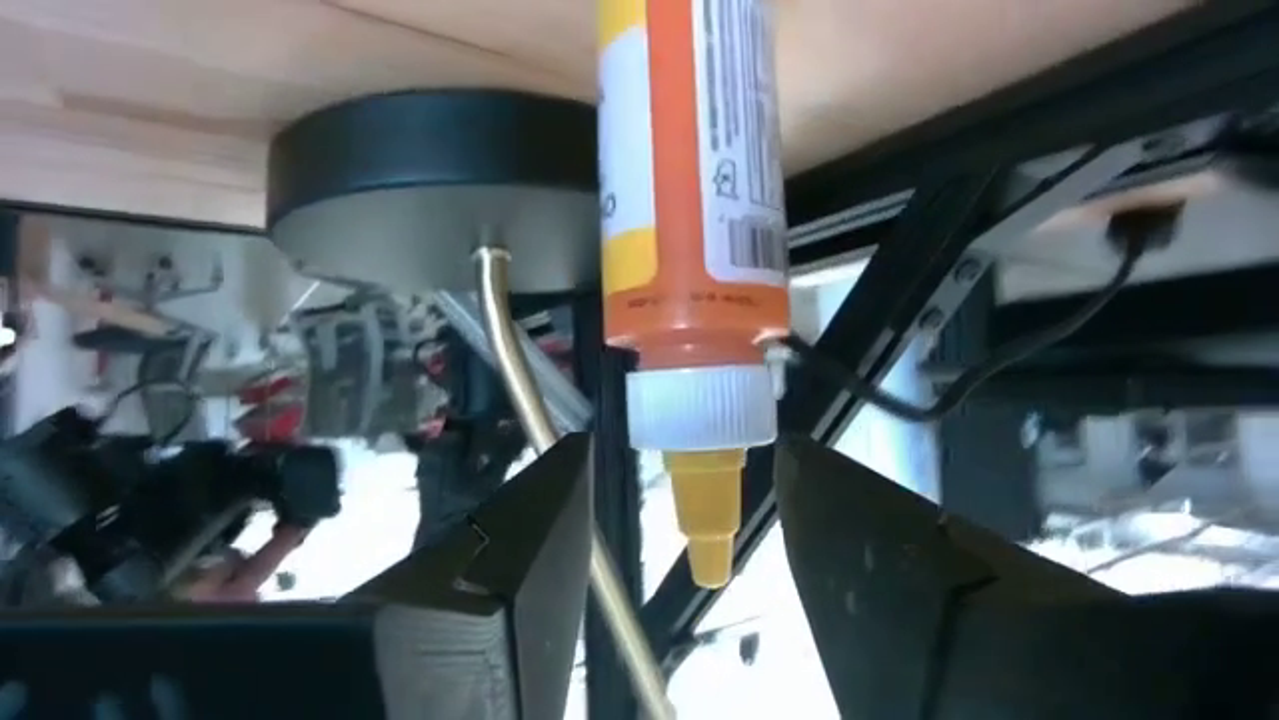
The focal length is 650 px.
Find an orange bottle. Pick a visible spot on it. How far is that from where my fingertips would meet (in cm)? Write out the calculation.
Where the fingertips would meet: at (699, 469), depth: about 10.9 cm
Orange bottle: at (690, 139), depth: about 11.7 cm
Forward = object depth - fingertip depth = 11.7 - 10.9 = 0.8 cm
Right of the fingertips: about -0.1 cm
Down from the fingertips: about -5.8 cm
Straight-line distance = sqrt(forward^2 + right^2 + down^2) = sqrt(0.8^2 + (-0.1)^2 + (-5.8)^2) = 5.9 cm
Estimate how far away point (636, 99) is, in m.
0.121
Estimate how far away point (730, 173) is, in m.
0.117
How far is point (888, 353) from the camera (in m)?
0.227
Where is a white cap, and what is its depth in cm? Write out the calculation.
Position in the image: (700, 409)
Edge pixels: (627, 413), (775, 404)
Size in the image = sqrt((775 - 627)^2 + (413 - 404)^2) = 148 px
True size: about 2.7 cm
Distance from the camera = focal length * true size / size in the image = 650 * 2.7 / 148 = 11.9 cm
